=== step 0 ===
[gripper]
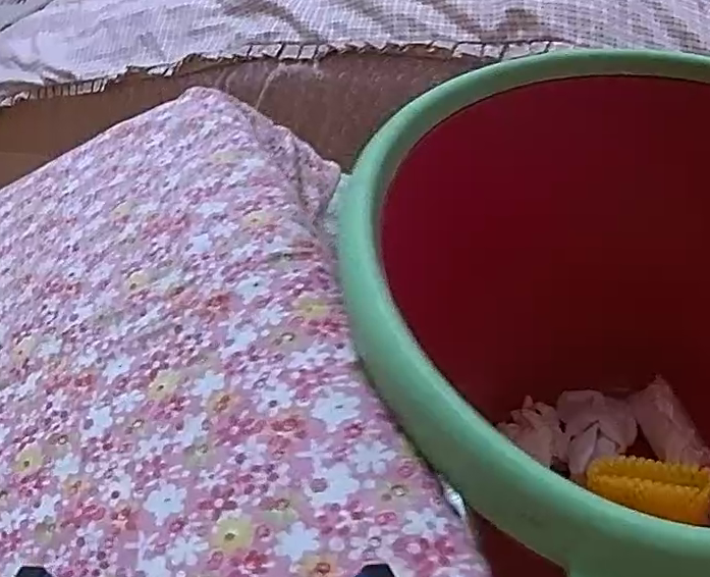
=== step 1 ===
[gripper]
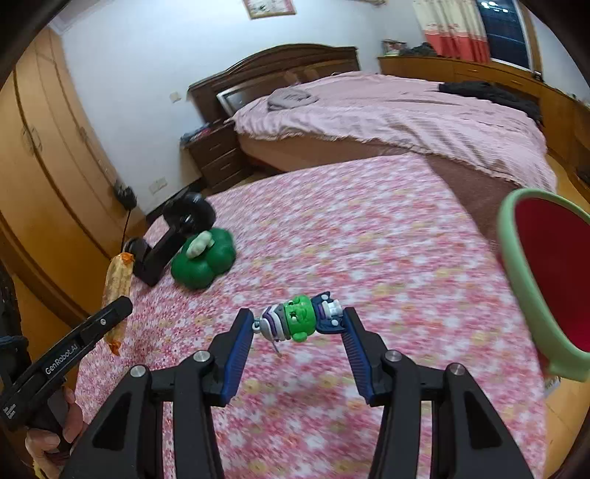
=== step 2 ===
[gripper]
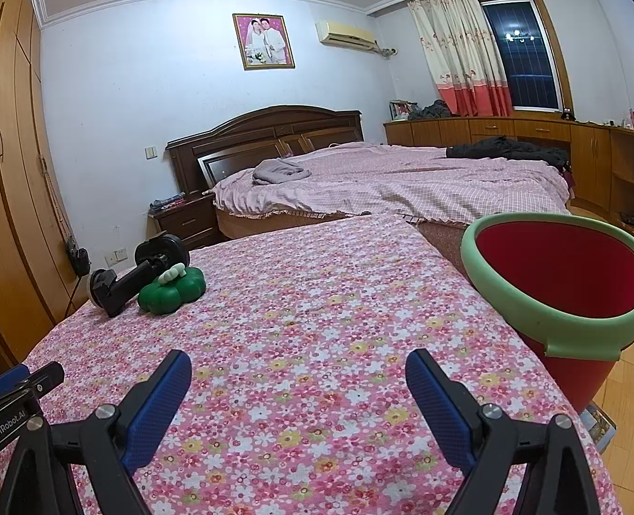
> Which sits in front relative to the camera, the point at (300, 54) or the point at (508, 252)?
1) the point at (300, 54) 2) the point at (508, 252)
2)
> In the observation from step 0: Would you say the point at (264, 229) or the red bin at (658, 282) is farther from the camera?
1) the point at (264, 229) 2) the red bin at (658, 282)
2)
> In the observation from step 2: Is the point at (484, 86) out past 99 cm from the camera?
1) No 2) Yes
2)
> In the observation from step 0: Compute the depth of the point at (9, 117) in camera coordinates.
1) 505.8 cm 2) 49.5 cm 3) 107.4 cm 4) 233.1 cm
3)
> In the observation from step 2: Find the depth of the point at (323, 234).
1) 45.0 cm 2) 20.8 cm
1)
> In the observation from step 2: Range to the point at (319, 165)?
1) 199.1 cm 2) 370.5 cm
1)
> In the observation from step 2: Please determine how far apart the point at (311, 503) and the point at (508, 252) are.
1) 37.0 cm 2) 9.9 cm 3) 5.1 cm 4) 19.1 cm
1)
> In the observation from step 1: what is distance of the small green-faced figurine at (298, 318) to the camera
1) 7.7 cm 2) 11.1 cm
2)
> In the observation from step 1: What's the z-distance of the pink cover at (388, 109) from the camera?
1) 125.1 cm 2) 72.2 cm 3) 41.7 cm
2)
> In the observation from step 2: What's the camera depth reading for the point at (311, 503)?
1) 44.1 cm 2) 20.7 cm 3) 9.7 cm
3)
